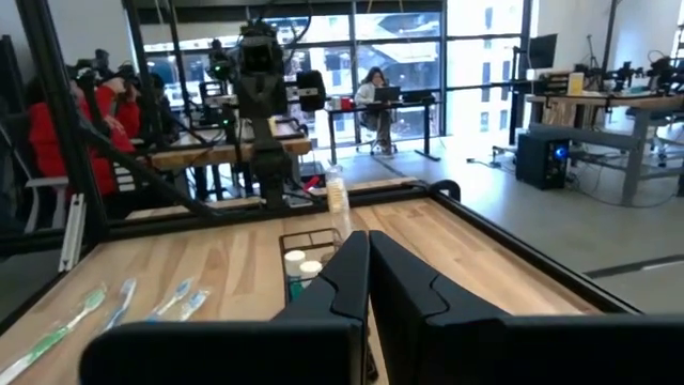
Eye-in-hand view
Query: Does the desk located at column 370, row 106 appear deeper in the image than the spot at column 631, row 271? (Y/N)
Result: Y
Query: Nearer to camera: the spot at column 476, row 106, or the spot at column 561, row 190?
Result: the spot at column 561, row 190
Query: How far do you reckon the spot at column 580, row 79 is from the desk located at column 370, row 106?
Result: approx. 2.00 m
Query: Who's farther from the camera here, the spot at column 257, row 246 or the spot at column 425, row 92?
Result: the spot at column 425, row 92
Query: How far is the spot at column 37, row 47 from where the picture was taken?
Result: approx. 0.60 m
Query: how far between the spot at column 425, row 92 and the spot at column 561, row 190
Result: approx. 1.97 m
Query: Could you estimate how far the spot at column 580, row 79 is from the camera?
Result: approx. 3.04 m
